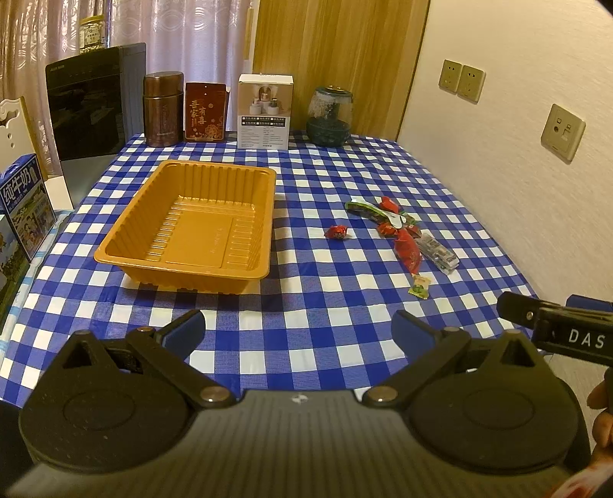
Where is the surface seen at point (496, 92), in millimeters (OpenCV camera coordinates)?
(454, -342, 470)

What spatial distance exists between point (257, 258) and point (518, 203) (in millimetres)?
532

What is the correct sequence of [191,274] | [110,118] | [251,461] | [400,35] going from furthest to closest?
[110,118], [400,35], [191,274], [251,461]

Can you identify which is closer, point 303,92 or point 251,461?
point 251,461

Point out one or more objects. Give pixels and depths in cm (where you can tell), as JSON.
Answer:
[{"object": "desk", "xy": [326, 307], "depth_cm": 35.8}, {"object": "small red candy", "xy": [336, 232], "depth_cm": 45.6}, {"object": "little green-and-yellow candy", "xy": [420, 286], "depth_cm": 38.9}, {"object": "clear packet", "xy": [441, 253]}, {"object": "orange tray", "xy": [192, 224], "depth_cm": 45.2}, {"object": "long red packet", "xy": [408, 251], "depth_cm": 42.2}]

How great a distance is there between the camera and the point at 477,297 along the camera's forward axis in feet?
1.299

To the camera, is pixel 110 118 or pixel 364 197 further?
pixel 110 118

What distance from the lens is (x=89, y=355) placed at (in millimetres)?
69

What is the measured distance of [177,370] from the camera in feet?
0.222

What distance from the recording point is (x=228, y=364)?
0.280 metres

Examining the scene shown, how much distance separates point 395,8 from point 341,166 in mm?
553

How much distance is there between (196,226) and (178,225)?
3.2 centimetres

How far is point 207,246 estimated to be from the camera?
16.45 inches

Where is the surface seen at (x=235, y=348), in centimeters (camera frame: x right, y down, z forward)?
(-7.0, 11.7, 29.7)

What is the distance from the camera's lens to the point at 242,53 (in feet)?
4.353

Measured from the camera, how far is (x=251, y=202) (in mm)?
519

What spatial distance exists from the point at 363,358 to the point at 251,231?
0.869 feet

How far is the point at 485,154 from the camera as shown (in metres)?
0.544
